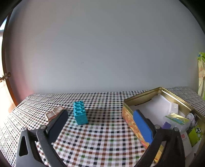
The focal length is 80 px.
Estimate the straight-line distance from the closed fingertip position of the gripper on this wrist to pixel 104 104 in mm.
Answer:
154

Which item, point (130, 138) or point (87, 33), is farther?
point (87, 33)

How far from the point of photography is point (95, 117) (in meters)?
0.226

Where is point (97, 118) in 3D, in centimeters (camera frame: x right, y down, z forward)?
(-0.8, 9.3, 22.1)

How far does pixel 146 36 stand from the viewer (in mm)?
251

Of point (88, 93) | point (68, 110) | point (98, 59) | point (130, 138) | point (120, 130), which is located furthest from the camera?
point (88, 93)

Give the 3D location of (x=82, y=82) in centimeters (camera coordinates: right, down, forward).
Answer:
(-8.7, -2.4, 37.3)

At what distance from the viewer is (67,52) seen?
1.049 feet

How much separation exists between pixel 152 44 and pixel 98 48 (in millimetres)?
251

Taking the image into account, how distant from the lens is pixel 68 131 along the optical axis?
6.98 inches

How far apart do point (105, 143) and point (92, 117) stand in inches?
3.70

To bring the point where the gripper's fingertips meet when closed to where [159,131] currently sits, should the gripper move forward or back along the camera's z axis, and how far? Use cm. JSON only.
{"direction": "back", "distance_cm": 7.9}

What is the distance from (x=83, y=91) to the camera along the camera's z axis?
39.2cm

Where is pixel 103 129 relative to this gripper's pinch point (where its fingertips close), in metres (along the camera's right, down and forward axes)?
(0.010, 0.075, 0.054)

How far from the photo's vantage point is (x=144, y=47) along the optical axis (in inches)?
10.85

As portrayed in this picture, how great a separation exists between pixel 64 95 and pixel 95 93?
0.520ft

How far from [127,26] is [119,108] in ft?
1.086

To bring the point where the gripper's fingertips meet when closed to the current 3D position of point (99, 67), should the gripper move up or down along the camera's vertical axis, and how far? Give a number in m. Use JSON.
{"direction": "up", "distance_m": 0.119}

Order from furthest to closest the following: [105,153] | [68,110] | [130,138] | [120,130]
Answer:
[68,110] → [120,130] → [130,138] → [105,153]

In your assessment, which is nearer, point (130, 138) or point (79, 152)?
point (79, 152)

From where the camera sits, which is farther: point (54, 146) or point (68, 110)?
point (68, 110)

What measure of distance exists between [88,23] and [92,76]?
0.808ft

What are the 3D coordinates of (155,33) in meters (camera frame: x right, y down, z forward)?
(0.256, -0.252, 0.232)

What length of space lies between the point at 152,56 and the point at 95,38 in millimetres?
270

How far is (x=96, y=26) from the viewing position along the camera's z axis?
259mm

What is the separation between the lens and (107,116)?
8.98 inches

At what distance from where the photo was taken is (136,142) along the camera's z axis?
135mm
